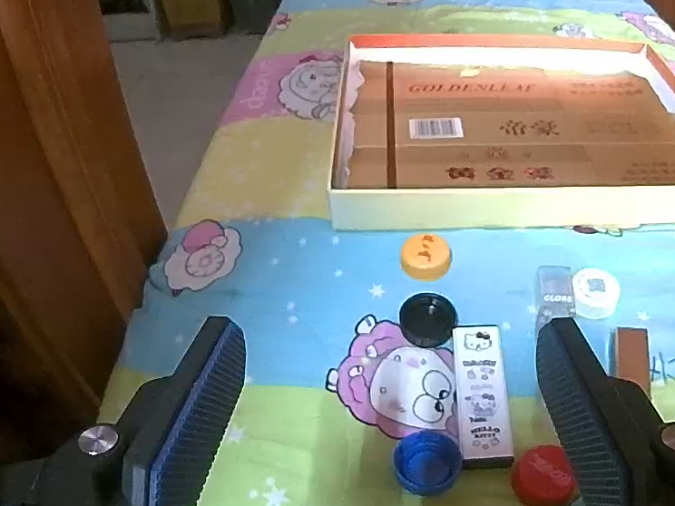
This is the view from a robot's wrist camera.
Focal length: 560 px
- Report the depth value at the blue cap at [425, 464].
Options: 7.1 cm | 22.9 cm | 12.7 cm | 41.1 cm
- 22.9 cm
- Work out whether the black cap at [428, 319] or the cartoon-print tablecloth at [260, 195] is the more distant one.
Options: the cartoon-print tablecloth | the black cap
- the cartoon-print tablecloth
- Which is the more distant of the red cap at [543, 478] and the shallow cardboard tray?
Options: the red cap | the shallow cardboard tray
- the shallow cardboard tray
- Order the yellow cap at [425, 256] and the white Hello Kitty box by distance to the camera: which is closest?
Options: the yellow cap | the white Hello Kitty box
- the white Hello Kitty box
